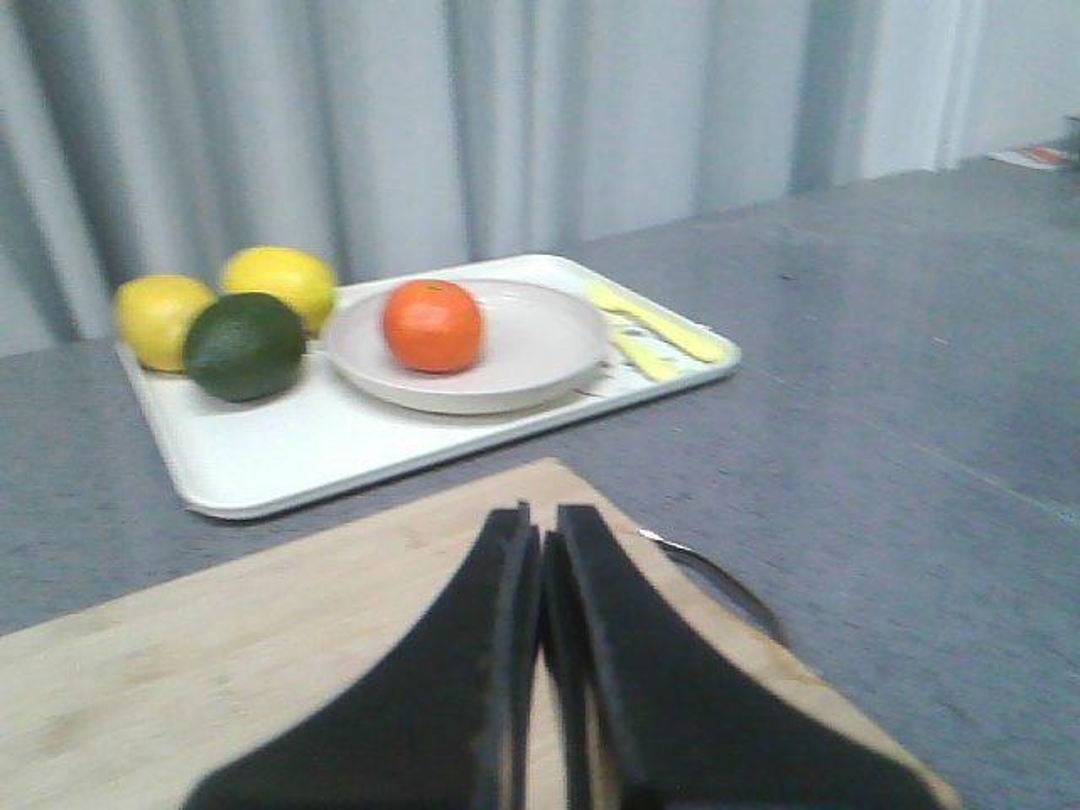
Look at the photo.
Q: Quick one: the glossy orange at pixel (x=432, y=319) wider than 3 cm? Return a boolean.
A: true
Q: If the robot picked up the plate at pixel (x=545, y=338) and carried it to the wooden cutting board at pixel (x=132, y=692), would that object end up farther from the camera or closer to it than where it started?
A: closer
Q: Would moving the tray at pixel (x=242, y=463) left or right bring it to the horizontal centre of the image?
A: right
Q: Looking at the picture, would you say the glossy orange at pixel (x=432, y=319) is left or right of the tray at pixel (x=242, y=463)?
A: right
